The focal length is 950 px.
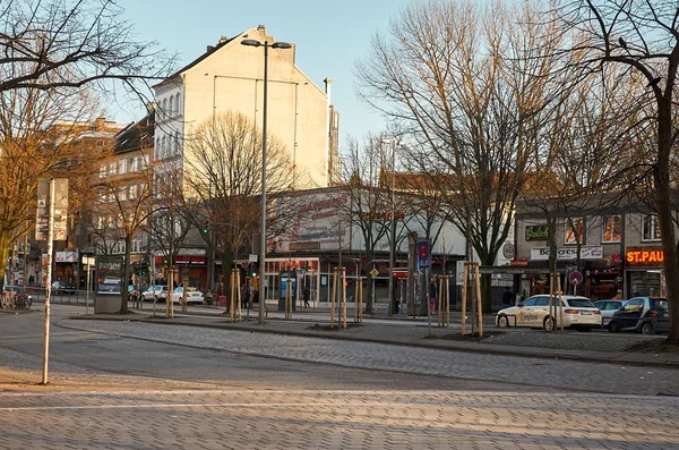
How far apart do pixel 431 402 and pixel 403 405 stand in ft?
1.73

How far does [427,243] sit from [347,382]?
12.2 m

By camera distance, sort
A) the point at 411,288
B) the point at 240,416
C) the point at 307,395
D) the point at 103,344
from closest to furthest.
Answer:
the point at 240,416 → the point at 307,395 → the point at 103,344 → the point at 411,288

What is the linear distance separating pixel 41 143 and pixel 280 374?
2905 centimetres

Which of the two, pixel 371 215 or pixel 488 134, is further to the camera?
pixel 371 215

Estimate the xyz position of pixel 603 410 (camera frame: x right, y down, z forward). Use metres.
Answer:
(3.55, 2.50, 12.78)

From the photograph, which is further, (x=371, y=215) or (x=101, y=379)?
(x=371, y=215)

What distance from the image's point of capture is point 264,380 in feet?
55.0

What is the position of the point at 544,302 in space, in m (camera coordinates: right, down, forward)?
(7.89, 2.96, 36.50)

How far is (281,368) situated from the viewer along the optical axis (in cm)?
1928

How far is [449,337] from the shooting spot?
28.6 metres

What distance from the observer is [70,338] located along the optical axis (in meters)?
28.3

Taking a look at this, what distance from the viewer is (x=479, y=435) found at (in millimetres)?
10367

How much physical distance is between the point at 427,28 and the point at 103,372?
2833 cm

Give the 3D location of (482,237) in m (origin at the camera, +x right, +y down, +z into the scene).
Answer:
(6.86, 0.60, 45.53)

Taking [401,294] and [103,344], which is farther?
[401,294]

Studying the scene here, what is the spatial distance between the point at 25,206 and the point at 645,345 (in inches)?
1269

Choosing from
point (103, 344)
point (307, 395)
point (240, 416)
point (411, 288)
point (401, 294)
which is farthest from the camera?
point (401, 294)

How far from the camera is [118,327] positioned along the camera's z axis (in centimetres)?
3594

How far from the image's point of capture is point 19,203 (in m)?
45.3

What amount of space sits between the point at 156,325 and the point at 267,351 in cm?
1470

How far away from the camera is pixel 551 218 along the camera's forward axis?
46.3m

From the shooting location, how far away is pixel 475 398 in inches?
555
